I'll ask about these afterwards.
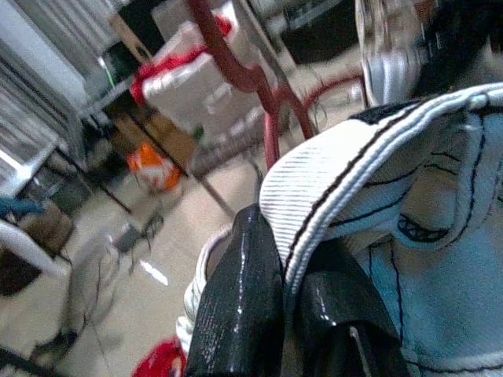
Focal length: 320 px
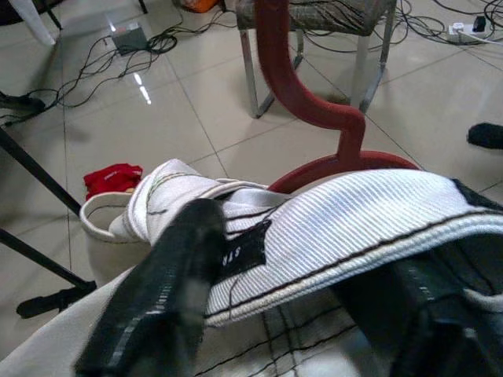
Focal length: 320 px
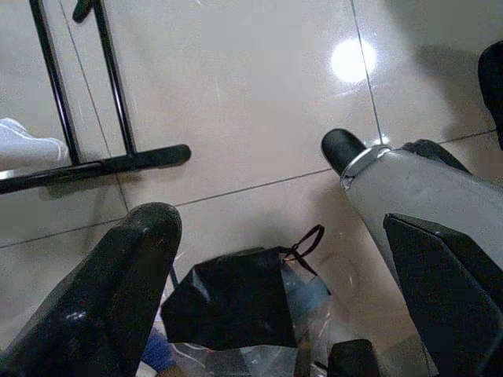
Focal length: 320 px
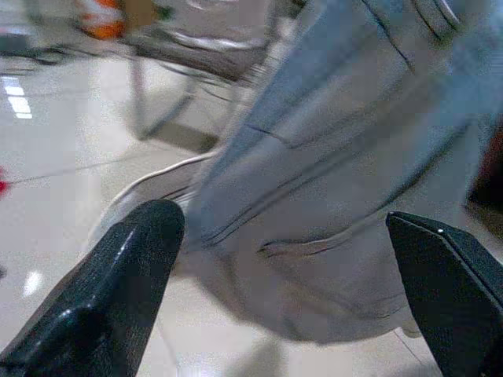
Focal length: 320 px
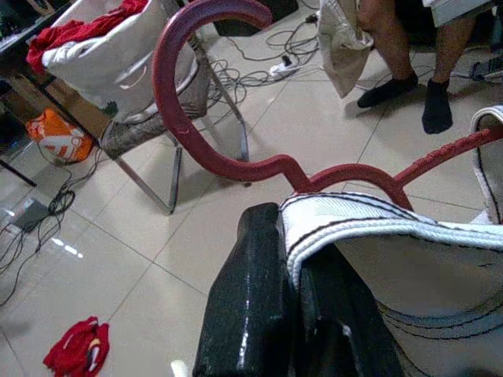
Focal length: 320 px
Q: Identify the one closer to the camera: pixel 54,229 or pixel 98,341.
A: Pixel 98,341
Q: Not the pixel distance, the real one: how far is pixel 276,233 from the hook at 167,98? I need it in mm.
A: Approximately 60mm
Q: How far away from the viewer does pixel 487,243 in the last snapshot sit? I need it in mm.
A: Approximately 66mm
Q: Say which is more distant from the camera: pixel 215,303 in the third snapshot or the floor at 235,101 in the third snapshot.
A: The floor at 235,101 in the third snapshot
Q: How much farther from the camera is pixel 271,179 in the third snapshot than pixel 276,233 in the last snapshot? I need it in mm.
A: 600mm
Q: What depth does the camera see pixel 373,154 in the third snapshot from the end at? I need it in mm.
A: Approximately 266mm
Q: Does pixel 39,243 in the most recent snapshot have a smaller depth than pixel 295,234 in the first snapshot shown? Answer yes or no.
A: No
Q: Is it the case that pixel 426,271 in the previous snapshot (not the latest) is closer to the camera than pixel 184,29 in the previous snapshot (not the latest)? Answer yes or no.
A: Yes
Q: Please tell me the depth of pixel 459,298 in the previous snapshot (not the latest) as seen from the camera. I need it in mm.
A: Approximately 69mm
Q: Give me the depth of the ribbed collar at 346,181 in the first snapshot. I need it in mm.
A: Approximately 61mm
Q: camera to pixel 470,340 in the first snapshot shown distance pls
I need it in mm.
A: Approximately 92mm
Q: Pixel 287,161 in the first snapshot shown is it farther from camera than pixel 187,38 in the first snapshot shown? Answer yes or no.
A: No
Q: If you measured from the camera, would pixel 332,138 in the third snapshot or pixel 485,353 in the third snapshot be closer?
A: Pixel 485,353 in the third snapshot
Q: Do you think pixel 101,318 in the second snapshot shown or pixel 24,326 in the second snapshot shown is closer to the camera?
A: Pixel 101,318 in the second snapshot shown
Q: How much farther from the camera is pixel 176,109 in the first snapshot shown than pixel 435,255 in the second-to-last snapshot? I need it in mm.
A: 927mm
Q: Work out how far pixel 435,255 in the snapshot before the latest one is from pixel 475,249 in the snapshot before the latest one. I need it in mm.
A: Approximately 9mm
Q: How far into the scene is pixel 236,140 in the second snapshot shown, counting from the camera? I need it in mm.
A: Approximately 1107mm
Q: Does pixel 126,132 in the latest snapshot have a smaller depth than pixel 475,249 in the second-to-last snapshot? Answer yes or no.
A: No
